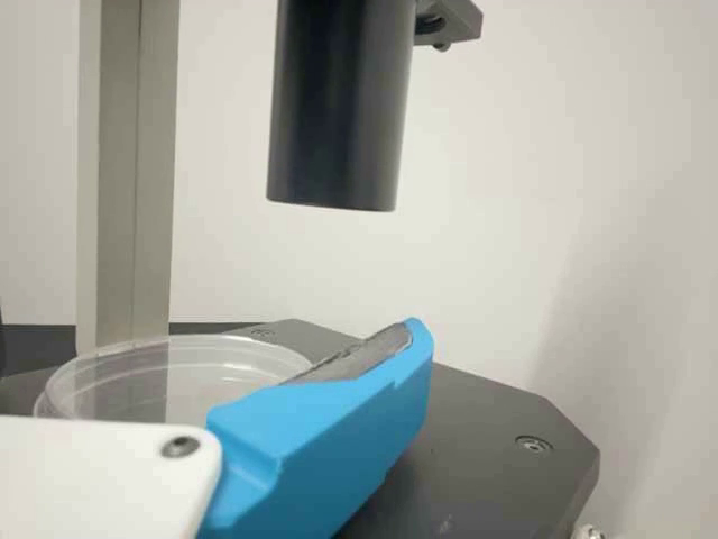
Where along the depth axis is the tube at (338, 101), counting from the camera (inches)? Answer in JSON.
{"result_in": 5.9}
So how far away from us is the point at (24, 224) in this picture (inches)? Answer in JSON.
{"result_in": 32.7}
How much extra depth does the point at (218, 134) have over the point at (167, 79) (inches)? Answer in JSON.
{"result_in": 14.1}
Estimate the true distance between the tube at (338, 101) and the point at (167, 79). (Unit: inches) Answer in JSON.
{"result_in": 6.2}
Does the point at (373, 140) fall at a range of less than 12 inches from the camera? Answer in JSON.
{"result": true}
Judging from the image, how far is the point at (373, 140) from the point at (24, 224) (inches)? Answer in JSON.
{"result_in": 34.9}
